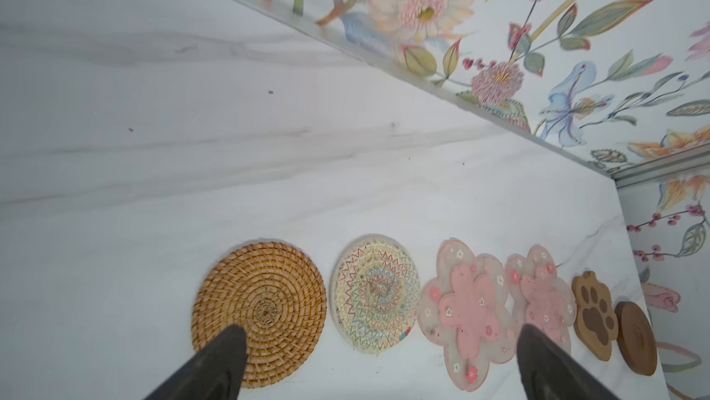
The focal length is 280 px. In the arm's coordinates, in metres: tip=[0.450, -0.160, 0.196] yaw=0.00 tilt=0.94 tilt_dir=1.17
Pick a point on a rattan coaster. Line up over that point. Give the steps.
Rattan coaster: pixel (261, 291)
Spot straight below the gripper: (279, 319)
Gap right in the picture ≈ -0.018 m
Gap up in the picture ≈ 0.022 m
Picture right, in the arm's axes = (cos(yaw), sin(yaw)) = (cos(0.00), sin(0.00)) = (1.000, 0.000)
Picture up, in the arm's axes = (-sin(yaw), cos(yaw)) = (0.000, 1.000)
Move = gap right × picture right + gap up × picture up = -0.018 × (1.000, 0.000) + 0.022 × (0.000, 1.000) = (-0.018, 0.022) m
New position = tip + move = (0.450, -0.160) + (-0.018, 0.022) = (0.432, -0.138) m
Length of the move = √((-0.018)² + 0.022²) = 0.028 m
Lined up before moving (within 0.02 m)? 0.028 ≥ 0.02, so no
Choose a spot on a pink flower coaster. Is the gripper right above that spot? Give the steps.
Pink flower coaster: pixel (465, 319)
Spot straight below the gripper: (279, 319)
Gap right in the picture ≈ 0.217 m
Gap up in the picture ≈ -0.007 m
Picture right, in the arm's axes = (cos(yaw), sin(yaw)) = (cos(0.00), sin(0.00)) = (1.000, 0.000)
Picture up, in the arm's axes = (-sin(yaw), cos(yaw)) = (0.000, 1.000)
Move = gap right × picture right + gap up × picture up = 0.217 × (1.000, 0.000) + (-0.007) × (0.000, 1.000) = (0.217, -0.007) m
New position = tip + move = (0.450, -0.160) + (0.217, -0.007) = (0.667, -0.167) m
Length of the move = √(0.217² + (-0.007)²) = 0.217 m
Lined up (within 0.02 m)? 0.217 ≥ 0.02, so no
